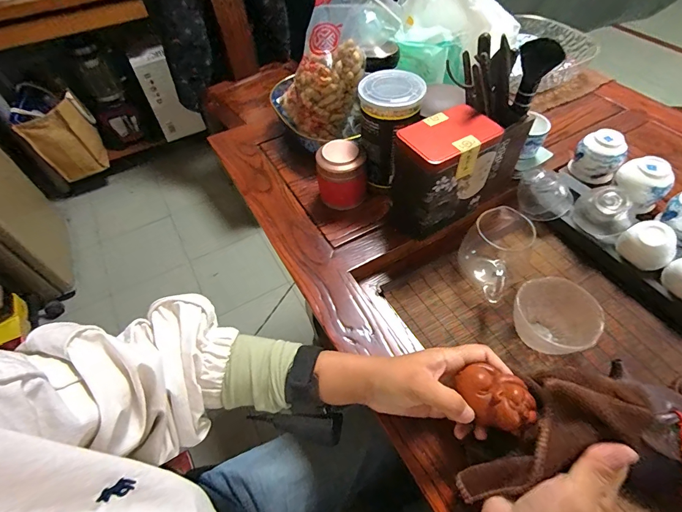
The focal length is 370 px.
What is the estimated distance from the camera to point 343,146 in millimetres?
523

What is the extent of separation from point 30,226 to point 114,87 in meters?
0.669

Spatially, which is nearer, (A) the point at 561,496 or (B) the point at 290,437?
(A) the point at 561,496

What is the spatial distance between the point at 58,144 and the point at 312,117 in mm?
1452

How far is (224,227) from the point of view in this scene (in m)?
1.570

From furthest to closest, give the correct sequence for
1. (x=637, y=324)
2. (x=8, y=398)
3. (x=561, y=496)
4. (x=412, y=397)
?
1. (x=637, y=324)
2. (x=412, y=397)
3. (x=561, y=496)
4. (x=8, y=398)

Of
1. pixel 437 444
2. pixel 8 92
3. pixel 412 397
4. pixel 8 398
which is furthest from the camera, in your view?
pixel 8 92

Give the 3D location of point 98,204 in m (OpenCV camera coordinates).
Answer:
(-1.085, -0.232, 1.651)

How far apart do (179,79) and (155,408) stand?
4.356 feet

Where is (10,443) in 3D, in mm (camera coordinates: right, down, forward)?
(-171, 97, 190)

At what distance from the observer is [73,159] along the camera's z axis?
156.7 cm

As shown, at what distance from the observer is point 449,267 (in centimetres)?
52.6

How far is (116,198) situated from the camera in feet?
5.466

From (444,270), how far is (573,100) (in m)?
0.487

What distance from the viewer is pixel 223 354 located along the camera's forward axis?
37.4 centimetres

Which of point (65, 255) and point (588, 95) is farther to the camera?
point (65, 255)

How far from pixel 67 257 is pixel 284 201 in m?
1.444

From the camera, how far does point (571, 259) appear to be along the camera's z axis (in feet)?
1.763

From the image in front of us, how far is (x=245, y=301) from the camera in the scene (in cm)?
136.6

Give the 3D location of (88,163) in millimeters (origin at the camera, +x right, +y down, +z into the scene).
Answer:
(-1105, -406, 1612)

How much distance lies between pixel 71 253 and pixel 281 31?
4.148 feet

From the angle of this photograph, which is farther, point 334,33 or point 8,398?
point 334,33

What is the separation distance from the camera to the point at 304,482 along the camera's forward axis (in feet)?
1.748
